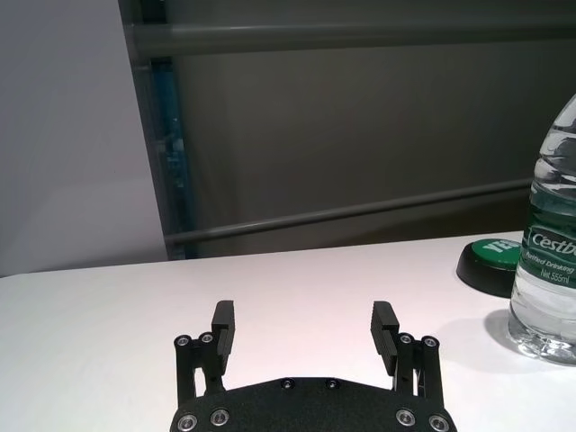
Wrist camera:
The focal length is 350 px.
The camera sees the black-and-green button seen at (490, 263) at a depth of 372 mm.
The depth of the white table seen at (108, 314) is 384 mm.
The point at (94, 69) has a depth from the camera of 435 mm.
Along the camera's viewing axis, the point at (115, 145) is 468 mm out.
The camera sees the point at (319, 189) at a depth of 933 mm.
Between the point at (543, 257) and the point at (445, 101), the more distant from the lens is the point at (445, 101).
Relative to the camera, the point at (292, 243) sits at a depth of 984 mm.
